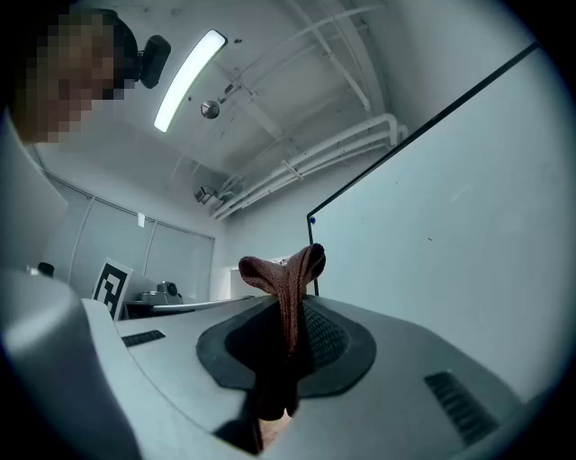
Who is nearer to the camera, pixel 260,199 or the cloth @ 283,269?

The cloth @ 283,269.

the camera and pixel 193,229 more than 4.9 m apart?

No.

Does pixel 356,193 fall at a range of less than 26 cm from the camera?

No.

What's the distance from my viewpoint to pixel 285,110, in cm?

Roughly 167.7 cm.

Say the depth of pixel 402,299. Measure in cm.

Roughly 25.3 cm.

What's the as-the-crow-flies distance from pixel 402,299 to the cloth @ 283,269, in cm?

Roughly 34.5 cm.

